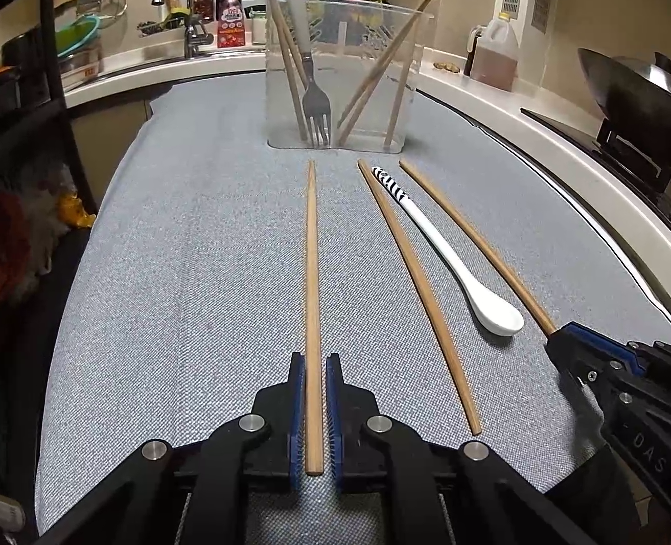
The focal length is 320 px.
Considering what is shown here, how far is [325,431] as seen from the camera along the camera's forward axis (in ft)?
0.361

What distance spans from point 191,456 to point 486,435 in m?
0.116

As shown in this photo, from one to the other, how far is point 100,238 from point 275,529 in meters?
0.207

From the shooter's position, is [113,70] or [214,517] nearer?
[214,517]

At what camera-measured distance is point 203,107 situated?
404 millimetres

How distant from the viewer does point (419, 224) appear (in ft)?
0.693

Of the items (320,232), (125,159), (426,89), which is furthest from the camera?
(426,89)

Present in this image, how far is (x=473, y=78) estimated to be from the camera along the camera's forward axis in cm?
72.5

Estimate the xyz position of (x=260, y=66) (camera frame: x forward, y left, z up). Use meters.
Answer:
(0.606, 0.167, 0.485)

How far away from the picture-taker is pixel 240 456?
0.206 ft

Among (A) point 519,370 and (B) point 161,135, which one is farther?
(B) point 161,135

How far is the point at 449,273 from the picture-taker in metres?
0.183

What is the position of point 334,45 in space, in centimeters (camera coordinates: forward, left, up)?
(22.7, -0.3, 20.3)

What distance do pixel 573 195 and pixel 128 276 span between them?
1.476 ft

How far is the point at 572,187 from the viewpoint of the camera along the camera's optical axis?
29.3 cm

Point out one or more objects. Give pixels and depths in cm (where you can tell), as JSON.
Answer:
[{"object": "oil jug", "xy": [494, 53], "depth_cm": 63.8}, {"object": "white spoon", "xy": [459, 268], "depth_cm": 17.8}, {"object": "wok", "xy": [643, 99]}, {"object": "grey mat", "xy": [193, 278], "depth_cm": 15.7}, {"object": "clear holder", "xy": [341, 69]}]

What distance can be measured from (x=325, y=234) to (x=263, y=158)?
125 millimetres

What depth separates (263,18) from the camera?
0.870m
